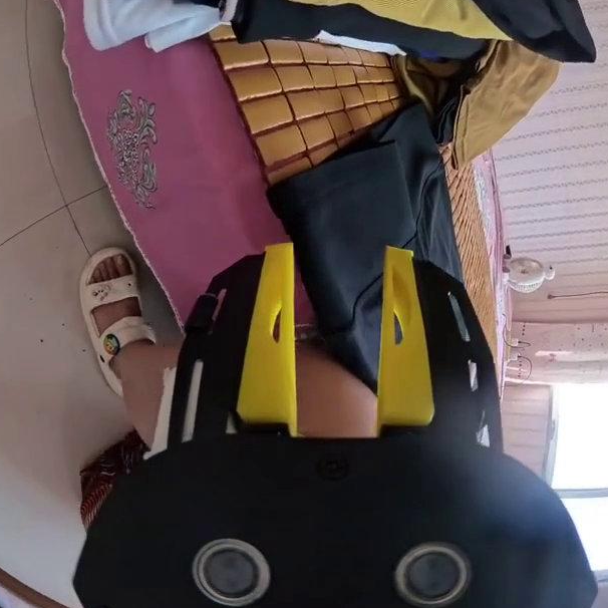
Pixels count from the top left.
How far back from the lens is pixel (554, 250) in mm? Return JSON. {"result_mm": 1604}
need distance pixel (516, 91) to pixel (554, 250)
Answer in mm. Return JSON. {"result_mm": 2031}
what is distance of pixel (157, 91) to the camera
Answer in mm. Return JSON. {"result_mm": 170}
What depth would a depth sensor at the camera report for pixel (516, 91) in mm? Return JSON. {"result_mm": 294}
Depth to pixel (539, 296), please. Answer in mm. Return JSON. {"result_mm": 1904}
